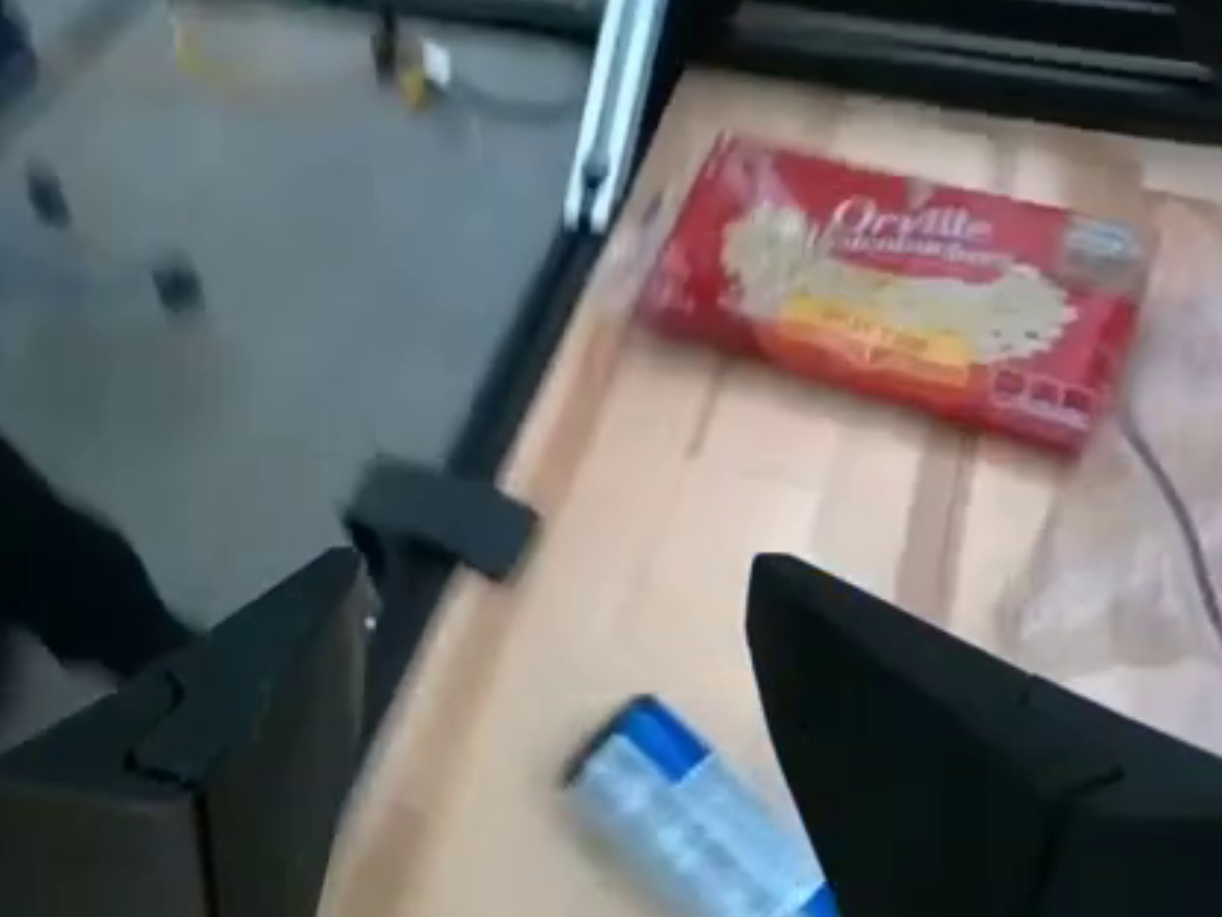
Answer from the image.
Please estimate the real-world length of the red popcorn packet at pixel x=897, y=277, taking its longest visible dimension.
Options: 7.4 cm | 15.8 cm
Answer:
15.8 cm
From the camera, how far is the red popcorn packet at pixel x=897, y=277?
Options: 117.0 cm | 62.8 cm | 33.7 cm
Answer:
33.7 cm
